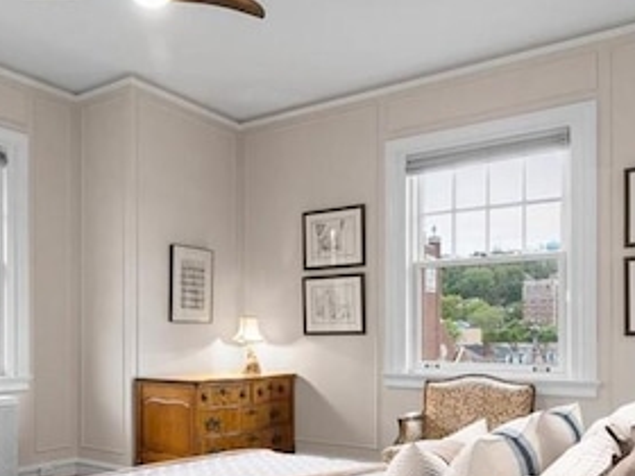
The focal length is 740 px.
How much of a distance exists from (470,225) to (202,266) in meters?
1.93

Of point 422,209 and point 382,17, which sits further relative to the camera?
point 422,209

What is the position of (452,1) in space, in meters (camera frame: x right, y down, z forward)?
(0.68, -1.23, 4.30)

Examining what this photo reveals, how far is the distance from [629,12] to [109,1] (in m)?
2.82

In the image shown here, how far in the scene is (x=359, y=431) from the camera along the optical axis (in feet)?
17.5

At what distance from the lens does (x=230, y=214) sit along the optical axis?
19.7ft

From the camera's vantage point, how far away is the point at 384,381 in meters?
5.27

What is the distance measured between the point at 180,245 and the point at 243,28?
167cm

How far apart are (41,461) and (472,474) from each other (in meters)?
4.19

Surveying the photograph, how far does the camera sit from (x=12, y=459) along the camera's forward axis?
4316mm

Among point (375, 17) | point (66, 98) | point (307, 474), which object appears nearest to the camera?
point (307, 474)

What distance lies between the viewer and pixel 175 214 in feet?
17.8

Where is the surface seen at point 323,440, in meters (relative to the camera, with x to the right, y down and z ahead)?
(0.04, 1.52, 5.48)

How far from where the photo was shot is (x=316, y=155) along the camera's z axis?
577 cm

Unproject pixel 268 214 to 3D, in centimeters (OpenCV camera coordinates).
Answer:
(-40, -18, 595)

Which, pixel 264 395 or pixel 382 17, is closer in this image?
pixel 382 17

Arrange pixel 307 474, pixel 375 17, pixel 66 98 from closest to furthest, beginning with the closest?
1. pixel 307 474
2. pixel 375 17
3. pixel 66 98

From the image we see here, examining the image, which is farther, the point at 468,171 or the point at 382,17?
the point at 468,171

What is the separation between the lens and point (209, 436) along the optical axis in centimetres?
472

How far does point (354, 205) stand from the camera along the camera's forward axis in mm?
5539

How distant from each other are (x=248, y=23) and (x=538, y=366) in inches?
108

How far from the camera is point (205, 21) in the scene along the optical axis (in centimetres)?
435

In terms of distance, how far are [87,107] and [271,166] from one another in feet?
4.89
